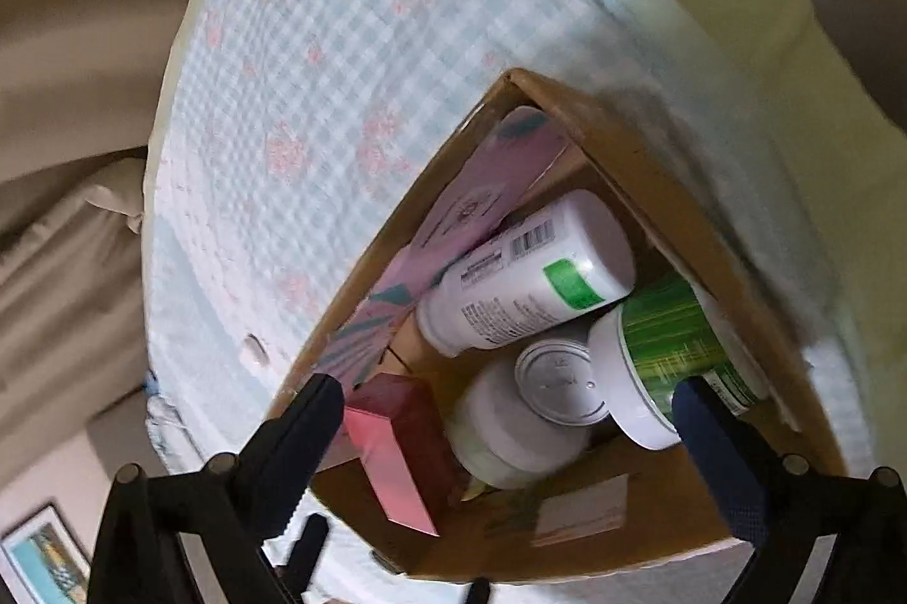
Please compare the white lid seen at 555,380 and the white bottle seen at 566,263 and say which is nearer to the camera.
The nearer one is the white bottle.
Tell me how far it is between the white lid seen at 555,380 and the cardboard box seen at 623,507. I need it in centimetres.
roughly 7.5 cm
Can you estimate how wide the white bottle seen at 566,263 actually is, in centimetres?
Just about 4.6 cm.
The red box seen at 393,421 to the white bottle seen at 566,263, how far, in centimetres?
Approximately 12.4 cm.
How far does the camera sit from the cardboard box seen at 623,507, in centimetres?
Approximately 16.0 cm.
